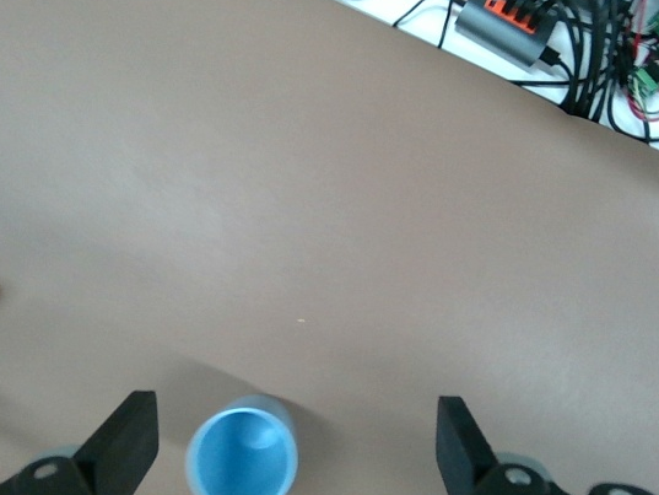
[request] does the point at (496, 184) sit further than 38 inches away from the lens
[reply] Nope
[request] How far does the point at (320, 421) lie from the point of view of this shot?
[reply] 18.2 inches
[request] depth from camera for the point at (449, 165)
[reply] 19.2 inches
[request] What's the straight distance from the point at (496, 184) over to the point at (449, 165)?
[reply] 2.1 inches
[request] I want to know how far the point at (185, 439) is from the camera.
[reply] 18.0 inches
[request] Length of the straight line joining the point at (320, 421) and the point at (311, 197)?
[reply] 8.7 inches
